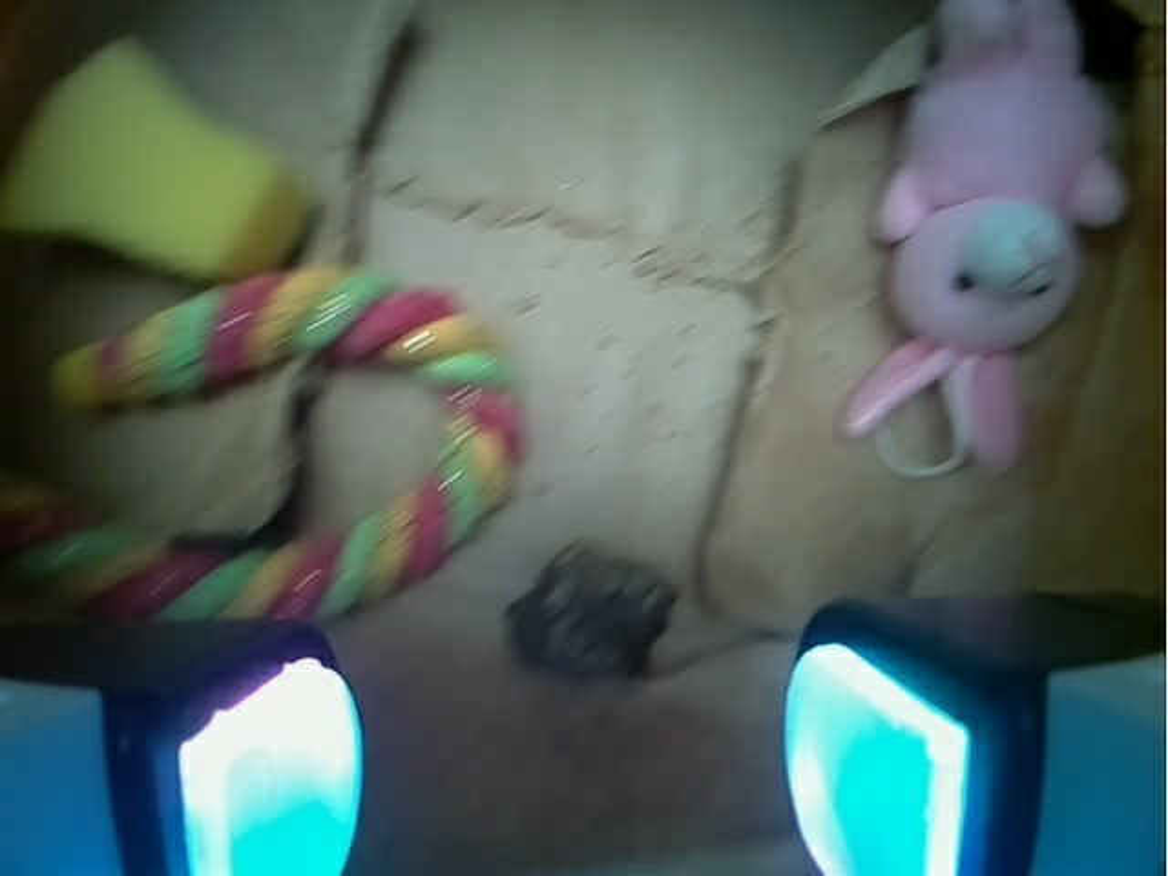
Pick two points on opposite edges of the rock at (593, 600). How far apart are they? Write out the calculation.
Real size: about 3.5 cm
Edges: (565, 678), (610, 554)
Size in pixels = sqrt((610 - 565)^2 + (678 - 554)^2) = 132 px
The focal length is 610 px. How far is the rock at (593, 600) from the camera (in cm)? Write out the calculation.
Depth = focal length * real size / size in pixels = 610 * 3.5 / 132 = 16.2 cm
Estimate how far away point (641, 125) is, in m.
0.155
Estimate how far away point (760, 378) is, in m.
0.150
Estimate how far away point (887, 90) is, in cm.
13.0
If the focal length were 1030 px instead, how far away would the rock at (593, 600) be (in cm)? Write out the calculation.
Depth = focal length * real size / size in pixels = 1030 * 3.5 / 132 = 27.3 cm
